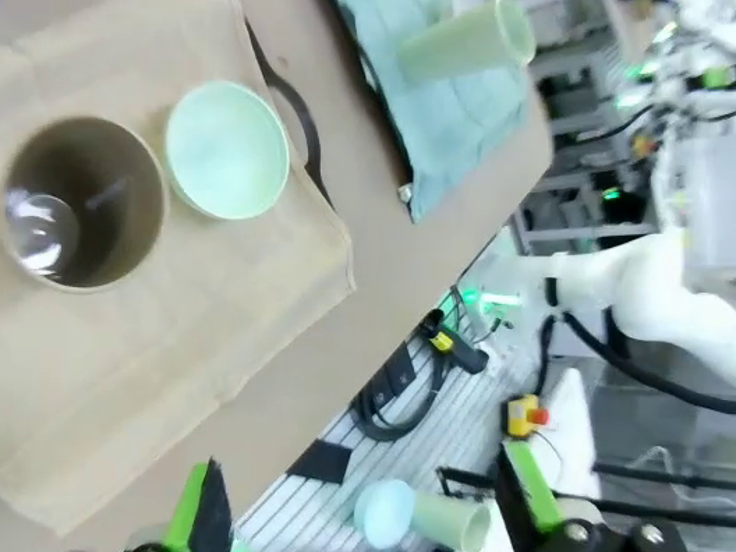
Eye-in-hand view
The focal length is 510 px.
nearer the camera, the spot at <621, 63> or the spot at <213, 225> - the spot at <213, 225>
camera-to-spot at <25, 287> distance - 31.1 cm
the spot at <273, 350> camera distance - 48.2 cm
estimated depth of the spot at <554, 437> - 114.2 cm
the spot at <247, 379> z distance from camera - 45.9 cm
